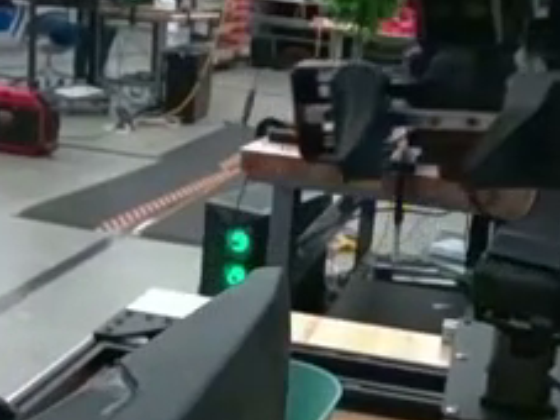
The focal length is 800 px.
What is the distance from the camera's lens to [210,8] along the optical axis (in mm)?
5423

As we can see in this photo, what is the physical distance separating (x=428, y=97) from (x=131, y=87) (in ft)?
18.13

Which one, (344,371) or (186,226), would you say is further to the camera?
(186,226)

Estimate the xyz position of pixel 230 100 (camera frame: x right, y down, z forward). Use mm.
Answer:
(-332, -790, 5822)

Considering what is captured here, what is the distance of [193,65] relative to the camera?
561.9 cm

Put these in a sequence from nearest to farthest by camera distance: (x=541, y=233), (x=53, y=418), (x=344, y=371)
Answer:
(x=53, y=418)
(x=541, y=233)
(x=344, y=371)

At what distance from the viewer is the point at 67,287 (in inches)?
119.49

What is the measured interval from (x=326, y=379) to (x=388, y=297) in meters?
1.82

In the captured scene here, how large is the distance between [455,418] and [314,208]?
5.220 feet

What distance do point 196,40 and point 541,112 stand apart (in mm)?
5446

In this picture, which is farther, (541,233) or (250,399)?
(541,233)

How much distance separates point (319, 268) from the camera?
2.29 metres

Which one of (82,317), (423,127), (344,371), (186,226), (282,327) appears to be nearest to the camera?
(282,327)

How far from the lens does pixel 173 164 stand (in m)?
4.78

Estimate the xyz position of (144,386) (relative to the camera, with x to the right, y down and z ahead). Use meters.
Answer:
(-0.012, 0.016, 0.075)

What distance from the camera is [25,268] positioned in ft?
10.49

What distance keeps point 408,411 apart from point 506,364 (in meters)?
0.09

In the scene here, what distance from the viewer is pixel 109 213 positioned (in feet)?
12.71

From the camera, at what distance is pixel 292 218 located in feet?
6.29

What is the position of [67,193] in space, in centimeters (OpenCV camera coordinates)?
(-101.9, -8.5, 413.7)

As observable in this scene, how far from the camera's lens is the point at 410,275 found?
2.54 meters

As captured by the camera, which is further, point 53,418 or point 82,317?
point 82,317
